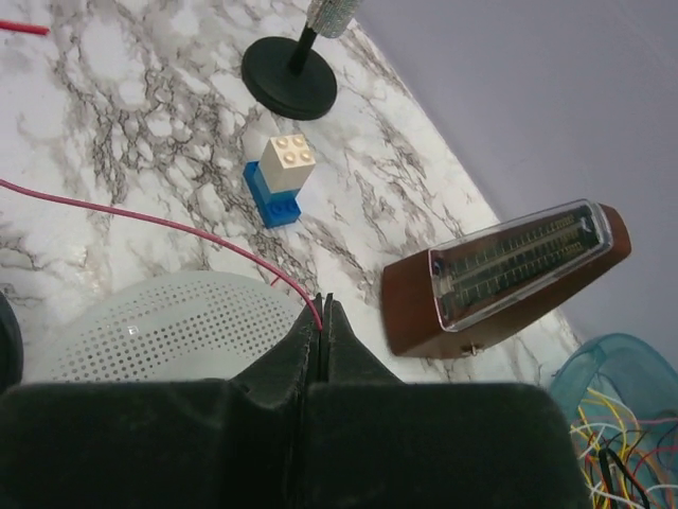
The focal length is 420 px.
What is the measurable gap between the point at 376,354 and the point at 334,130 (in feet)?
0.861

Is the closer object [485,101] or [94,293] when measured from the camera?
[94,293]

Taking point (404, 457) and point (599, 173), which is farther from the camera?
point (599, 173)

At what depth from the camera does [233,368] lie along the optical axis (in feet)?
0.878

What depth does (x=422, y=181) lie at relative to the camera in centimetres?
51.7

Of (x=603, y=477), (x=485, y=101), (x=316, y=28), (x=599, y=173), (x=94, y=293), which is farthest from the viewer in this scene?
(x=485, y=101)

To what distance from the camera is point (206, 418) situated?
3.3 centimetres

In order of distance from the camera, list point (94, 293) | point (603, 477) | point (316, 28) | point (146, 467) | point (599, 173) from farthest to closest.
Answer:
point (599, 173), point (603, 477), point (316, 28), point (94, 293), point (146, 467)

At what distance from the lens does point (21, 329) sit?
0.284 m

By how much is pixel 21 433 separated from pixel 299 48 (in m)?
0.481

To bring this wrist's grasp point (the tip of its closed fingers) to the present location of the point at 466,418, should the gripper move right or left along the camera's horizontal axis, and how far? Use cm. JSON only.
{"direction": "right", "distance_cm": 1.6}

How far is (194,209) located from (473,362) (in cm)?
31.6

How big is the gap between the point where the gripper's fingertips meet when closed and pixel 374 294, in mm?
271

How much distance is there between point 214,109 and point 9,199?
20.1 centimetres

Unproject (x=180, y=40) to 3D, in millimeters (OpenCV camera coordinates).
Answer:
(-176, -236, 450)

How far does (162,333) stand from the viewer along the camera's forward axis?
258 millimetres

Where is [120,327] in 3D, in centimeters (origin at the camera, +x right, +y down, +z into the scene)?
(-13.4, 4.2, 25.0)

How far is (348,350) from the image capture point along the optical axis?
98 millimetres

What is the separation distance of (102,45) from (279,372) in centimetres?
45.5

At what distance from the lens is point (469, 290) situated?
34.1 centimetres

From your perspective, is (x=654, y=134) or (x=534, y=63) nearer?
(x=654, y=134)

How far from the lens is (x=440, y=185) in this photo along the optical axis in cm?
52.9

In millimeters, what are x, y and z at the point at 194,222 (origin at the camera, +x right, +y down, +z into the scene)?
(-131, -31, 370)

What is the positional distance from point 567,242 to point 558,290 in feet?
0.132

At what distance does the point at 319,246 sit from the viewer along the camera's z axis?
0.414 meters

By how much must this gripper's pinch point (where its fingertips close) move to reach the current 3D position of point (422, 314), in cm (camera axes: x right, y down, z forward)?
(7.6, 3.1, 21.5)

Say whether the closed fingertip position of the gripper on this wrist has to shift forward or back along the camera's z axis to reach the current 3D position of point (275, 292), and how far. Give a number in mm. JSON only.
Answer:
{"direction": "forward", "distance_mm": 152}
